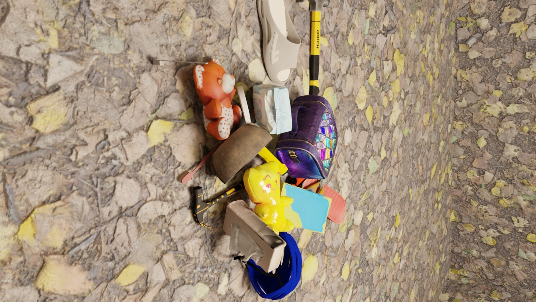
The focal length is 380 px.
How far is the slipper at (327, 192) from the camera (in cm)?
134.2
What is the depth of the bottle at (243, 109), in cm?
100.5
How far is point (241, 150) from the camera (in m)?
0.891
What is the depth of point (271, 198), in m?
0.967
